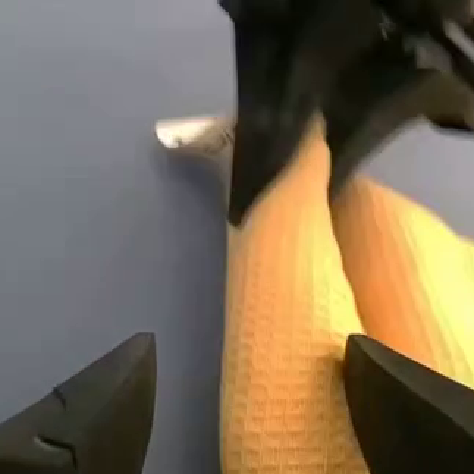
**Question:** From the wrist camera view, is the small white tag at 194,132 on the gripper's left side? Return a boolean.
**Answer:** True

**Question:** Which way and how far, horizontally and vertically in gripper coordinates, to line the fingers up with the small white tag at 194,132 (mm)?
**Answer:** 16 mm to the left, 38 mm up.

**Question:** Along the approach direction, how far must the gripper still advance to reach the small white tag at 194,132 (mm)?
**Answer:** Approximately 108 mm.

